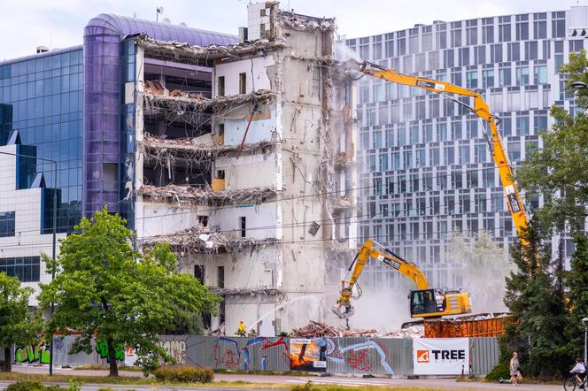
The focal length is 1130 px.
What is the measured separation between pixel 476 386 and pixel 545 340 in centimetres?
417

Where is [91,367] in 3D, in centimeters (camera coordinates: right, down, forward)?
(-1377, 1172, 7656)

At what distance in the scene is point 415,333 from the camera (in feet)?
246

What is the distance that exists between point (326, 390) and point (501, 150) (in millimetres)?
38975

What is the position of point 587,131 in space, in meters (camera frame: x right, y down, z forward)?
(14.13, -3.09, 54.16)

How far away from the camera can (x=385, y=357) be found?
205 ft

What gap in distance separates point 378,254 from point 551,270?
22.6 metres

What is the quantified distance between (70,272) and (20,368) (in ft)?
64.9

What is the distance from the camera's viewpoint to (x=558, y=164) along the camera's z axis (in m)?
56.3

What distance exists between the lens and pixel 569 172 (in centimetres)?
5550

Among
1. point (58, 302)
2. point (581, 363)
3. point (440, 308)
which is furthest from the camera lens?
point (440, 308)

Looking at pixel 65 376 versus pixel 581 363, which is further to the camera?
pixel 65 376

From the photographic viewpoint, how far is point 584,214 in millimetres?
57531

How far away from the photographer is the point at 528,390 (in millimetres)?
49219

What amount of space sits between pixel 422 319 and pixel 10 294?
26.7 m

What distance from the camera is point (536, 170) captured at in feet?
187

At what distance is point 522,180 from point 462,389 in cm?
1388

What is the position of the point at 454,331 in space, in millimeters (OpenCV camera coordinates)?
(9294, 7860, 65062)

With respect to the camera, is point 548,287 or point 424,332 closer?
point 548,287

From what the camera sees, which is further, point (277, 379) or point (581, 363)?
point (277, 379)

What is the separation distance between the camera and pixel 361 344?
63875mm

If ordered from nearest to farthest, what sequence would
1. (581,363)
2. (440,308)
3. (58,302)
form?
(581,363), (58,302), (440,308)

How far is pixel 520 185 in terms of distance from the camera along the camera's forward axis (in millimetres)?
58469
